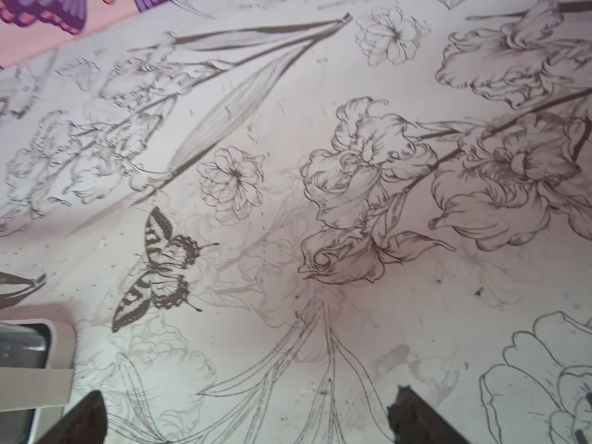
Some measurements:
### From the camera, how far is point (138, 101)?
around 11.6 in

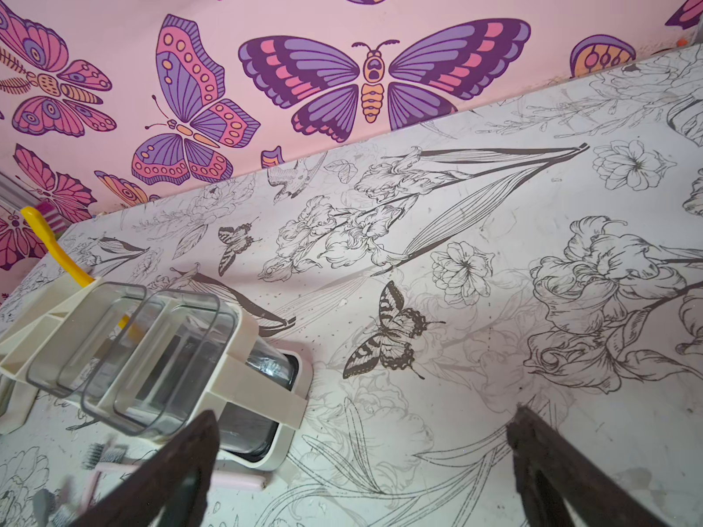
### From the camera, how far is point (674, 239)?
around 8.3 in

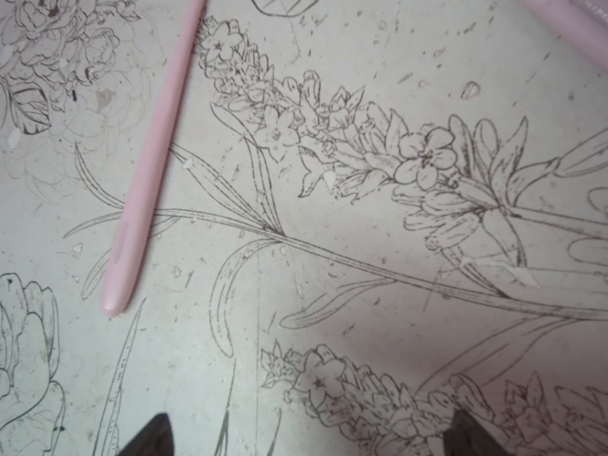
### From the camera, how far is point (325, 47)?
around 5.9 in

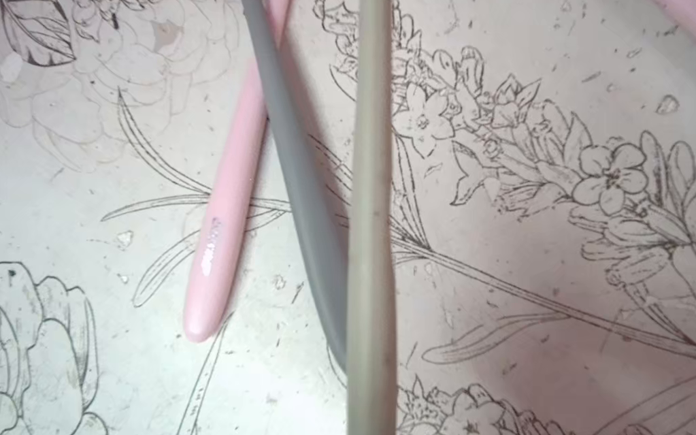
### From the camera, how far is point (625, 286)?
around 5.4 in

